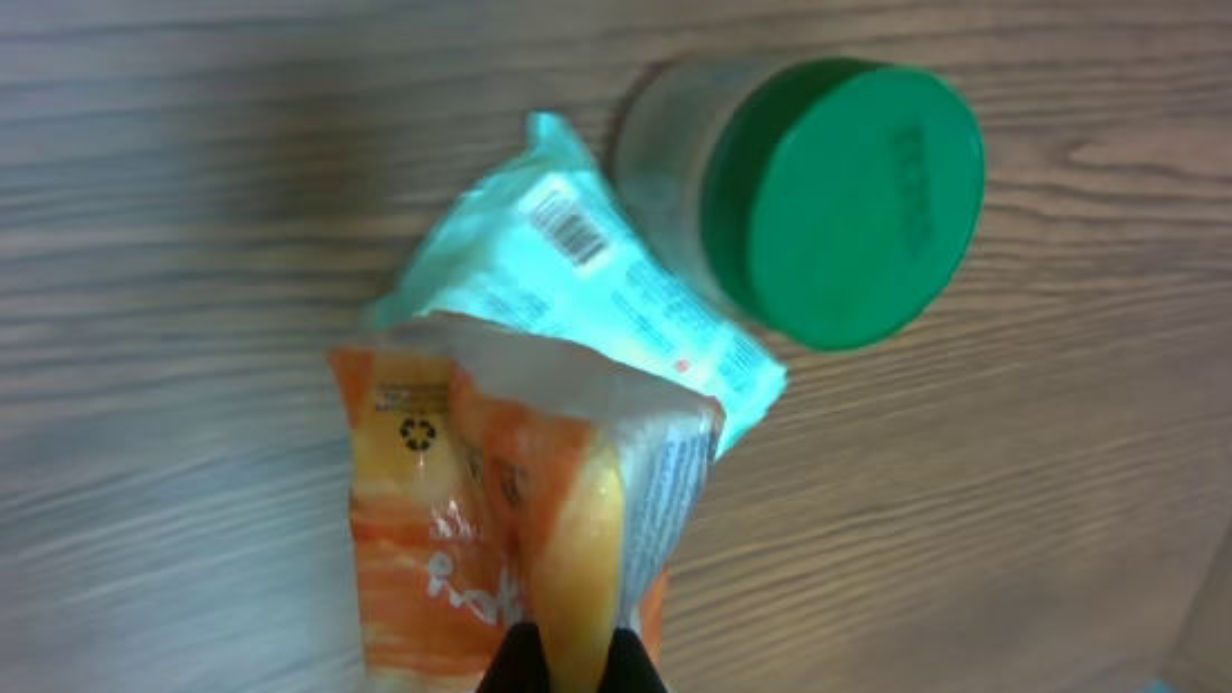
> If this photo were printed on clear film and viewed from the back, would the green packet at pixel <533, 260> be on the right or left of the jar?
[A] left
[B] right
B
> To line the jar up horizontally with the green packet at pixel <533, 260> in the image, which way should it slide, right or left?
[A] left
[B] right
A
